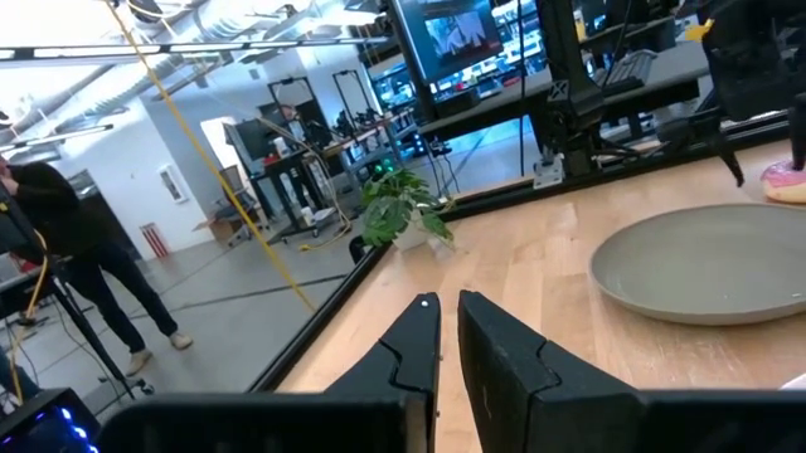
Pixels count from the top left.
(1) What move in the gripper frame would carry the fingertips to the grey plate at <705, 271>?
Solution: 278 millimetres right, then 114 millimetres down, then 257 millimetres forward
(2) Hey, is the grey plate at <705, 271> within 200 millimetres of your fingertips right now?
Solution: No
